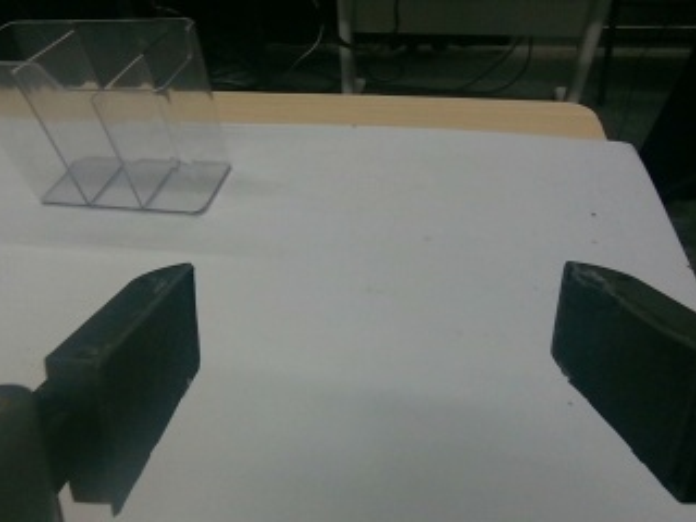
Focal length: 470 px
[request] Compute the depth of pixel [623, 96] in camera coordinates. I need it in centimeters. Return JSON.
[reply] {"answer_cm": 168.7}
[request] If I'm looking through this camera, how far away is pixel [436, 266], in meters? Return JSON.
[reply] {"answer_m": 0.264}
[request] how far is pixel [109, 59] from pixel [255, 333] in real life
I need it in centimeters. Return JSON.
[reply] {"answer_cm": 20.0}
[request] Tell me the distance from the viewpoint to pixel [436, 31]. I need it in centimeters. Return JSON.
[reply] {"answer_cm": 154.2}
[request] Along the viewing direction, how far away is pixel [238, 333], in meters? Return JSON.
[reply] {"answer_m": 0.238}
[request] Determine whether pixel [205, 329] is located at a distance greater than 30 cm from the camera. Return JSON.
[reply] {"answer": false}
